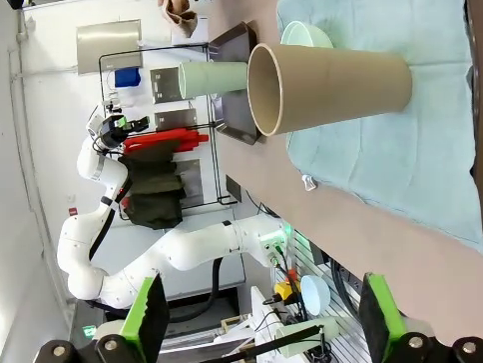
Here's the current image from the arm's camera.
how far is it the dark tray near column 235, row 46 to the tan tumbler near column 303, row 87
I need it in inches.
25.8in
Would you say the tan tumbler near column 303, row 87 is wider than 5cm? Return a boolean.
true
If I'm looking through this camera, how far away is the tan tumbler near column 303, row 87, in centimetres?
29.8cm
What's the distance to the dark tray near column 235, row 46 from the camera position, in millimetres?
889mm
